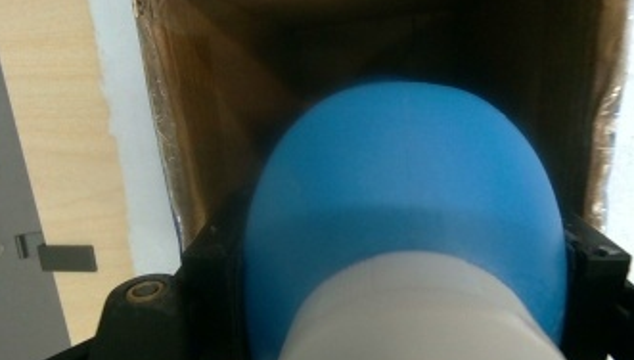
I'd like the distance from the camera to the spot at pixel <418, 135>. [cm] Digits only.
7.3

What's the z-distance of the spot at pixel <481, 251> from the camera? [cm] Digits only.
6.7

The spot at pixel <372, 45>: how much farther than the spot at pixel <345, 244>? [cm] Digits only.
16.7

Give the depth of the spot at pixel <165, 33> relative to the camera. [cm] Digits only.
9.2

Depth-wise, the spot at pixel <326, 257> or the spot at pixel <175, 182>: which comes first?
spot at pixel <326, 257>

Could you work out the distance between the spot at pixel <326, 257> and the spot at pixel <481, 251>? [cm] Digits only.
2.6

